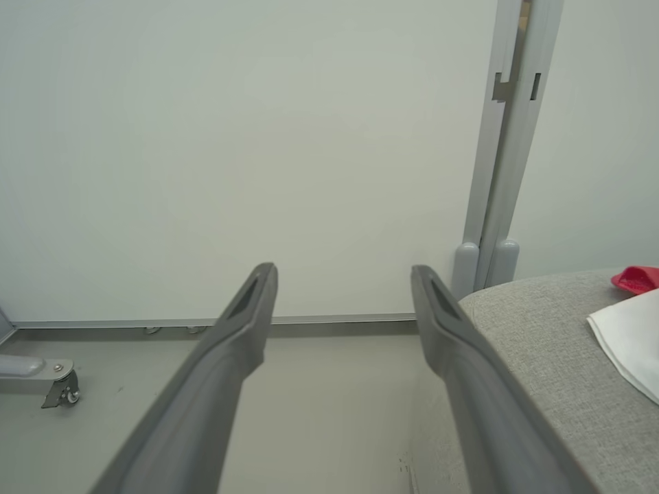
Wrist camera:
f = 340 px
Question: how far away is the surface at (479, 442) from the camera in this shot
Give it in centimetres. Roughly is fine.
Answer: 6 cm

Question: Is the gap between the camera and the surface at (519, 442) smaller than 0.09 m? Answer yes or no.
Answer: Yes

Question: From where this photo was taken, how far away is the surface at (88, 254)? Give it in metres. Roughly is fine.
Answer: 0.64 m

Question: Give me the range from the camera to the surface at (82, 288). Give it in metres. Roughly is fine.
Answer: 0.68 m

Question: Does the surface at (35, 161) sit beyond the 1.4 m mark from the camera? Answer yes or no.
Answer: No

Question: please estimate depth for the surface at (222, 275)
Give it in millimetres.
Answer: 648 mm

